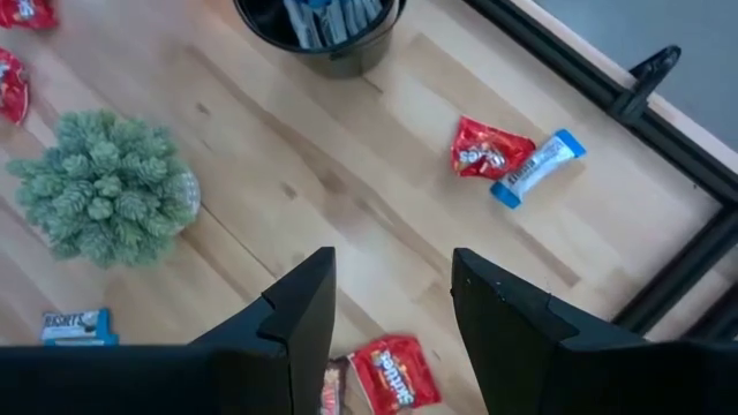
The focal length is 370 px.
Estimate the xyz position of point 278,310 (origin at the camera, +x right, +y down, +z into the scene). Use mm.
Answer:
(-16, 19, 68)

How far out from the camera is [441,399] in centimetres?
38.4

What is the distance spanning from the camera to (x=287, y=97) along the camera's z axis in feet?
1.380

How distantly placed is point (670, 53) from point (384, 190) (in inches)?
11.26

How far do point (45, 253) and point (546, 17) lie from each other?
635 mm

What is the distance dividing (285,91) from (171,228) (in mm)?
190

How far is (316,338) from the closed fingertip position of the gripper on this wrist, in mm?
39

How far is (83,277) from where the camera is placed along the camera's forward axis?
0.452 meters

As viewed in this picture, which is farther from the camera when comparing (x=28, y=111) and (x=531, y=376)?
(x=28, y=111)

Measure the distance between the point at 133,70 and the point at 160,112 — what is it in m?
0.065

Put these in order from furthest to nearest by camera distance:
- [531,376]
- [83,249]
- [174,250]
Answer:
[174,250], [83,249], [531,376]

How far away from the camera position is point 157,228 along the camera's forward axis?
1.098 feet

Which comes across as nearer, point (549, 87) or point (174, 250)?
point (549, 87)

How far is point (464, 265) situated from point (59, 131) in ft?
1.295

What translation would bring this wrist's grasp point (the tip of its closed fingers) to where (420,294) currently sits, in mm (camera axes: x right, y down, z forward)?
(45, 75, 284)

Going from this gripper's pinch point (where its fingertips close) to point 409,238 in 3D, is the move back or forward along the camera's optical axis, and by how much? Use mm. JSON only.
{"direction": "forward", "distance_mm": 288}

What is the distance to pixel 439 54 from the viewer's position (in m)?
0.397

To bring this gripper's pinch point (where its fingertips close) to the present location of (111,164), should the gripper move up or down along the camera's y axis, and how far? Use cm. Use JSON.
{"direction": "up", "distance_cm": 5.2}

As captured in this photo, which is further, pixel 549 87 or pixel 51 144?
pixel 51 144

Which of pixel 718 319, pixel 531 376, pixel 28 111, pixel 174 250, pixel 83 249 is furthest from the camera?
pixel 28 111

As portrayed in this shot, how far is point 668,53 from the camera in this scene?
0.329 m

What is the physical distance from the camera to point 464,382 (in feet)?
1.260

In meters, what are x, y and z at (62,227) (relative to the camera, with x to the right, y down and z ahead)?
(-0.245, 0.018, 0.298)

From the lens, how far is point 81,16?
0.462 m

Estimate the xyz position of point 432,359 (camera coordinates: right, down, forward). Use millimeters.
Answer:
(69, 161, 390)

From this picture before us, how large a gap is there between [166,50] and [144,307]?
0.307 metres

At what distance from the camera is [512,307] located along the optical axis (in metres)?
0.072
